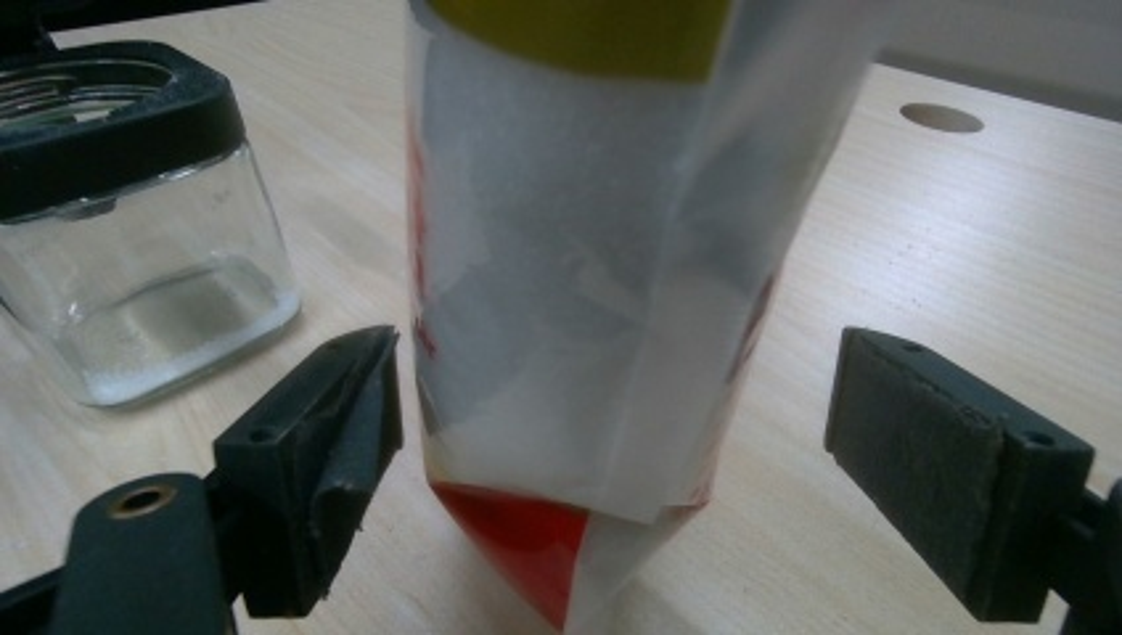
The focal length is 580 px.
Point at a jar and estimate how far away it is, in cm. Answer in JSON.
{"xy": [130, 250], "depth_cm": 15.5}
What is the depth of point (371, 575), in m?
0.142
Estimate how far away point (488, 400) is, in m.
0.083
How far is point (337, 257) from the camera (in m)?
0.240
